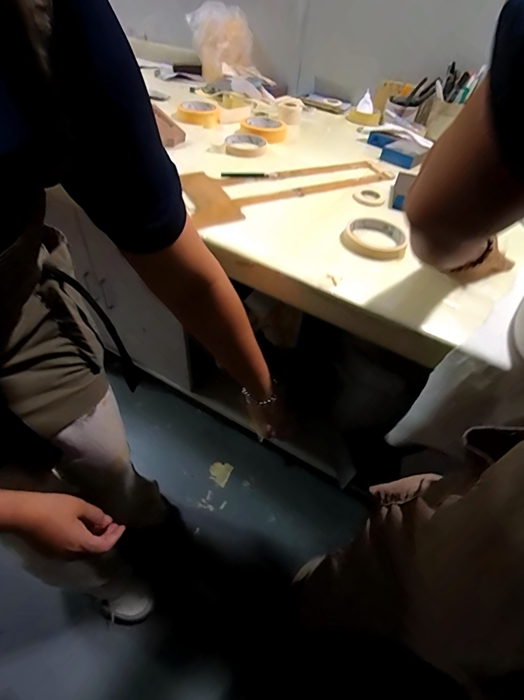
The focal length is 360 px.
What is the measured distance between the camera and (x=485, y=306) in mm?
441

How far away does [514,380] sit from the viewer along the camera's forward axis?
1.218 ft

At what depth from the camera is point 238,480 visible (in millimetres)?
1042

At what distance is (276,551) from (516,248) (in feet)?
2.788

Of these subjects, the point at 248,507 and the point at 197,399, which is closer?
the point at 248,507

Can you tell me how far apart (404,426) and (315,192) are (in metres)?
0.406

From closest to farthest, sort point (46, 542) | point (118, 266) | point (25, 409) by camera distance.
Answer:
point (46, 542) < point (25, 409) < point (118, 266)

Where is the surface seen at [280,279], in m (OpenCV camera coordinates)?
(0.024, -0.093, 0.469)

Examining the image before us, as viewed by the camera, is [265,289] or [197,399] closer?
[265,289]

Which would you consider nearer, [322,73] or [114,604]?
[114,604]

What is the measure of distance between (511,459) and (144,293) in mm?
907

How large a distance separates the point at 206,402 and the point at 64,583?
54.8 centimetres

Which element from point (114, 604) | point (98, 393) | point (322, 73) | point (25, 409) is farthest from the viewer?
point (322, 73)

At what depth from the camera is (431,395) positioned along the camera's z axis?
430 millimetres

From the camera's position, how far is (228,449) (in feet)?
3.577

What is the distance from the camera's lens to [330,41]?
38.54 inches

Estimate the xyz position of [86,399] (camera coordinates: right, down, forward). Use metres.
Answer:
(-0.280, 0.078, 0.566)

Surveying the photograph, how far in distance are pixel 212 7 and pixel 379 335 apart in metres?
1.081

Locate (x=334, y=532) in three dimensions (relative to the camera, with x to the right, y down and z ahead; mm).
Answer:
(193, 483, 944)

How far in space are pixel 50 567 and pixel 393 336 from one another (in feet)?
2.270

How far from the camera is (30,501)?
402mm

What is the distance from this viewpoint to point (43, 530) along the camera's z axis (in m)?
0.402

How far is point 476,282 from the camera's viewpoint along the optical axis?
0.463 meters
